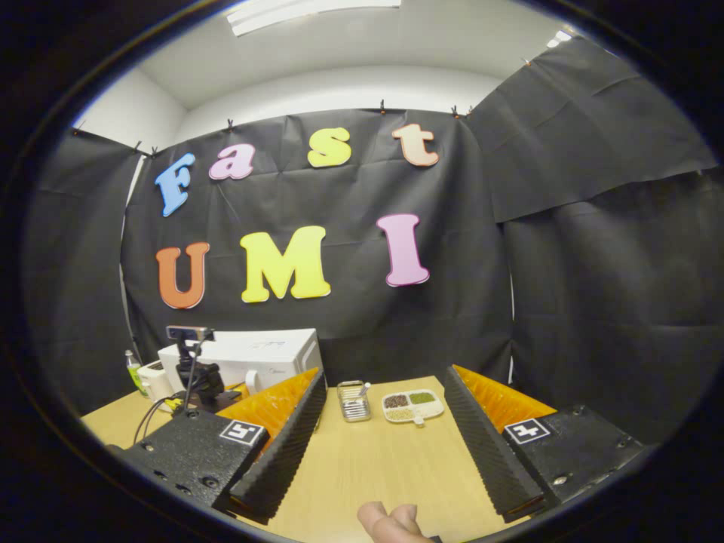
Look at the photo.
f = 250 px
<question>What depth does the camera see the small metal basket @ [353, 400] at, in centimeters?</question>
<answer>~57.2 cm.</answer>
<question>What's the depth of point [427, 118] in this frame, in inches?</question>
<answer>~38.3 in.</answer>
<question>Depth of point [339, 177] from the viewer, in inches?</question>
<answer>~36.2 in.</answer>
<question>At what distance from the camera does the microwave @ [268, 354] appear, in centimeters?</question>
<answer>~49.6 cm.</answer>
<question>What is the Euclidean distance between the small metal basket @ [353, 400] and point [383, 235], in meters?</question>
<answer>~0.640 m.</answer>
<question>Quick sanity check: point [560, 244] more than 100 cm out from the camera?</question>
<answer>No.</answer>
